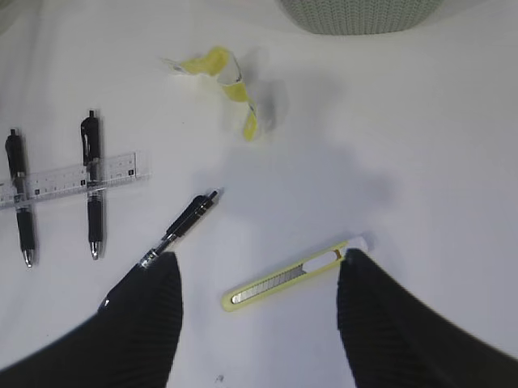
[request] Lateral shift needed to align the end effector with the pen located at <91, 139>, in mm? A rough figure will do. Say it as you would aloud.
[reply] One hundred fifty-seven millimetres to the left.
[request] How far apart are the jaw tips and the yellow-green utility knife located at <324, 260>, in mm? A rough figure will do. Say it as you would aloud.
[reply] One hundred ninety-nine millimetres.
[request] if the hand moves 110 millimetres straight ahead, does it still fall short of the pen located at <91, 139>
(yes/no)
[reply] Yes.
